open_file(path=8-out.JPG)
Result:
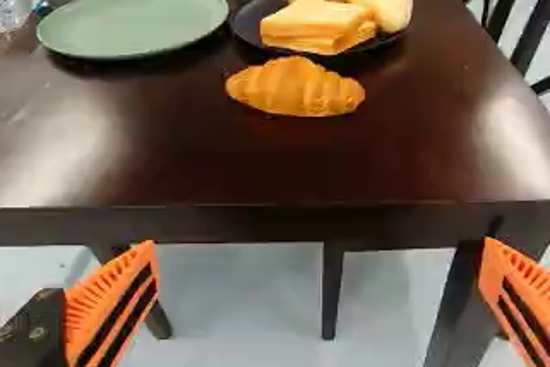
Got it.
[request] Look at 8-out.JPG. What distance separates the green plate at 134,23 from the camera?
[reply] ~57.7 centimetres
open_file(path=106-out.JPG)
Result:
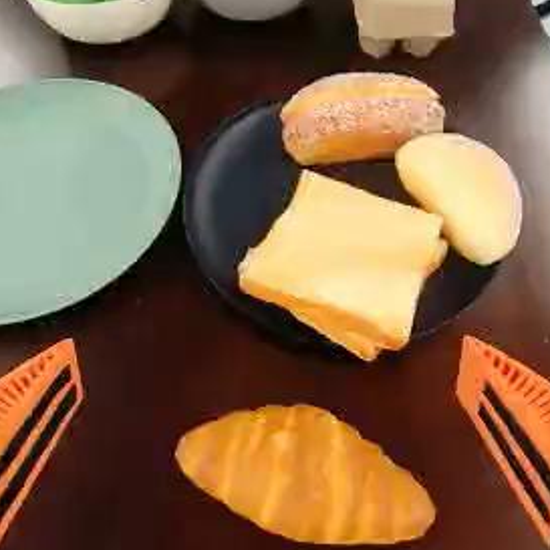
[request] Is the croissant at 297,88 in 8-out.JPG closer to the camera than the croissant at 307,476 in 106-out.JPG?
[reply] no
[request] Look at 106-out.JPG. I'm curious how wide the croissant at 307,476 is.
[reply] ~6.7 centimetres
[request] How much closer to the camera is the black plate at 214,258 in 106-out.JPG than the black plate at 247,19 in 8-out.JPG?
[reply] 22.2 centimetres
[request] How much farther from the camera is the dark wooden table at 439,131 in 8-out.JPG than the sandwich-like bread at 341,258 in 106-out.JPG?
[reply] 7.6 centimetres
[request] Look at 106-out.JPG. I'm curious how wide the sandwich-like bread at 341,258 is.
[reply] ~10.7 centimetres
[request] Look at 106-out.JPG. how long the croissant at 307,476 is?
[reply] ~12.1 centimetres
